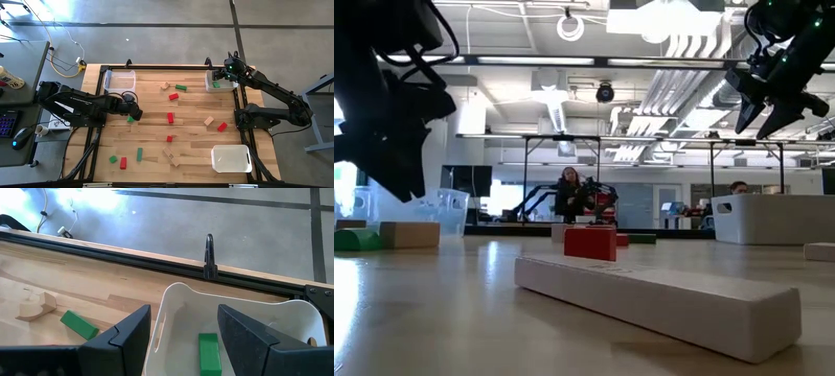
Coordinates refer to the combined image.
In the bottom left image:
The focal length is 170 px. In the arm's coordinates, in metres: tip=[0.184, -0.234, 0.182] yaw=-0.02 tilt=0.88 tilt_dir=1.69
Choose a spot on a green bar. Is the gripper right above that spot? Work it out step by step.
Green bar: at (209, 352)
Going straight down, the gripper lands at: (196, 351)
Offset right in the picture ≈ 0.020 m
Offset up in the picture ≈ -0.005 m
Picture right, in the arm's axes = (cos(yaw), sin(yaw)) = (cos(-0.02), sin(-0.02)) = (1.000, -0.020)
Picture up, in the arm's axes = (-sin(yaw), cos(yaw)) = (0.020, 1.000)
Move = offset right × picture right + offset up × picture up = 0.020 × (1.000, -0.020) + (-0.005) × (0.020, 1.000) = (0.020, -0.005) m
Target = tip + move = (0.184, -0.234) + (0.020, -0.005) = (0.204, -0.239) m
Distance to move = √(0.020² + (-0.005)²) = 0.021 m
Lined up (within 0.02 m)? 0.021 ≥ 0.02, so no
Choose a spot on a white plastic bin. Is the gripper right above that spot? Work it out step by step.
White plastic bin: at (172, 300)
Going straight down, the gripper lands at: (196, 351)
Offset right in the picture ≈ -0.031 m
Offset up in the picture ≈ 0.071 m
Picture right, in the arm's axes = (cos(yaw), sin(yaw)) = (cos(-0.02), sin(-0.02)) = (1.000, -0.020)
Picture up, in the arm's axes = (-sin(yaw), cos(yaw)) = (0.020, 1.000)
Move = offset right × picture right + offset up × picture up = -0.031 × (1.000, -0.020) + 0.071 × (0.020, 1.000) = (-0.030, 0.072) m
Target = tip + move = (0.184, -0.234) + (-0.030, 0.072) = (0.154, -0.162) m
Distance to move = √((-0.030)² + 0.072²) = 0.078 m
Lined up (within 0.02 m)? 0.078 ≥ 0.02, so no
